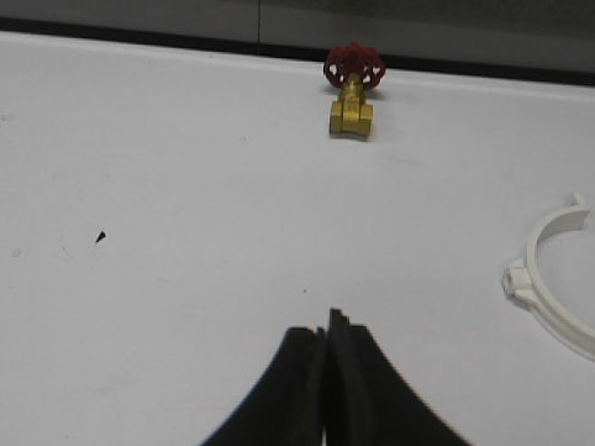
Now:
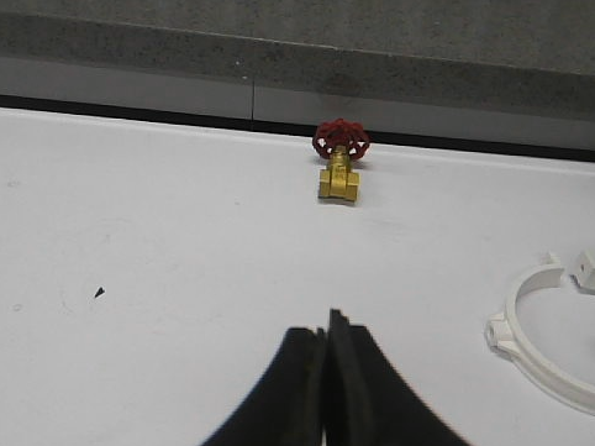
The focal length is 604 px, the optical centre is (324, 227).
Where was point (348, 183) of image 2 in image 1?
[361, 116]
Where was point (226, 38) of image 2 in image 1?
out of view
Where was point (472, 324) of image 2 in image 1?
[489, 270]
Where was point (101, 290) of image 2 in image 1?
[103, 235]
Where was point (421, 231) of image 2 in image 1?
[438, 168]
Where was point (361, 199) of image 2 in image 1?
[374, 134]
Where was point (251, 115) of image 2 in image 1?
[257, 38]
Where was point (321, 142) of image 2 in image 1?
[333, 70]
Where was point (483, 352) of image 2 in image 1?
[499, 301]
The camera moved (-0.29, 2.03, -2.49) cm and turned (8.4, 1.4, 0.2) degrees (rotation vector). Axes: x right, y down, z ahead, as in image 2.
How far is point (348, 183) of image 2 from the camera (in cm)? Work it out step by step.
Match in image 1: (361, 116)
Lens distortion: small
With the camera's turn undone = (361, 116) rotated by (-8.4, -1.4, -0.2) degrees = (345, 206)
Disparity in y = 206 - 183 = 23 px
Pixels from centre = 206 - 227 = -21 px
Depth = (focal length * move down - pixels from centre * move ahead) / disparity = (604 * 2.03 - (-21) * (-2.49)) / 23 = (1226.12 - 52.29) / 23 = 1173.83 / 23 = 51.0 cm
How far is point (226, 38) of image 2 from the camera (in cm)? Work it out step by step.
Match in image 1: out of view, so can't triangulate
Depth by eye ≈ 53.7 cm
